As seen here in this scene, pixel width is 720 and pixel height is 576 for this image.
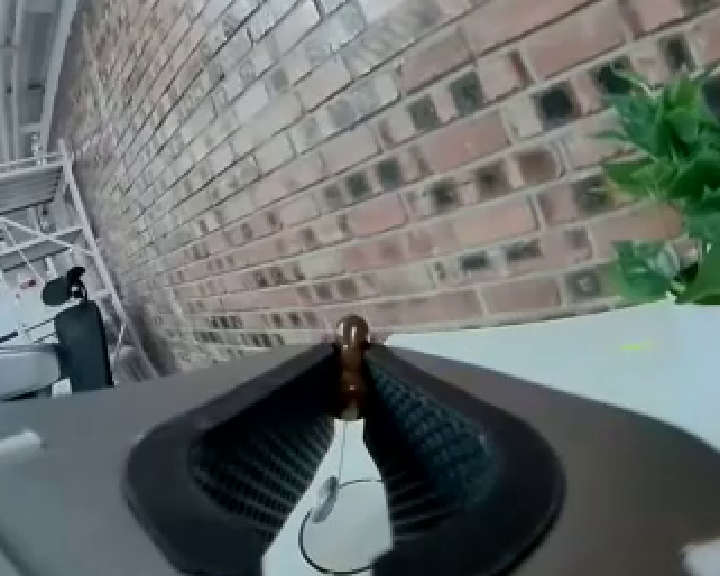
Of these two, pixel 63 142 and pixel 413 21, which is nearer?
pixel 413 21

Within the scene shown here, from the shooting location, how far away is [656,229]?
33.6 centimetres

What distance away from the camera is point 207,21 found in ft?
1.789

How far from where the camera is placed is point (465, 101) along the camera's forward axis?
15.04 inches

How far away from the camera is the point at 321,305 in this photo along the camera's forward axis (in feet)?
2.444

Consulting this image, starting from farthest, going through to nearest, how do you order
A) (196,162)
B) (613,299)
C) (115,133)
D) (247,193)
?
(115,133)
(196,162)
(247,193)
(613,299)

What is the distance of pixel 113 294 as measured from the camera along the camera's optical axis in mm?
1801

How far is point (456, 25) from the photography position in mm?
333

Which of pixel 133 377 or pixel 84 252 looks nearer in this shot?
pixel 84 252

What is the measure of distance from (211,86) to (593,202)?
767mm

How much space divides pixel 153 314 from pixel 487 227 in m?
1.619

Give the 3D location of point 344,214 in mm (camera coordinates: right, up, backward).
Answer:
(-28, 128, -588)

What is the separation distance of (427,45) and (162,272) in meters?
1.256

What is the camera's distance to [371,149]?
49.3 centimetres

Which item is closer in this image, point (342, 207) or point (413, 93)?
point (413, 93)

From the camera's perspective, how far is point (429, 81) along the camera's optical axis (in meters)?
0.392

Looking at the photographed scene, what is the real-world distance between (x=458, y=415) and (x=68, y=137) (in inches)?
97.34

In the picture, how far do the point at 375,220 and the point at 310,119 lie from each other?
211 millimetres

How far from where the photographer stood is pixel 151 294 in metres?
1.438

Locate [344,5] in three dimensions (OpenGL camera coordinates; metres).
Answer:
(-0.024, 0.417, -0.390)

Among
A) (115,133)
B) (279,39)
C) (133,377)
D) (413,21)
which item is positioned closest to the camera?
(413,21)

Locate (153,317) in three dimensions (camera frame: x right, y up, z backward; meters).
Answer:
(-0.998, -0.188, -1.560)

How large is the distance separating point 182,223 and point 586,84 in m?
1.051
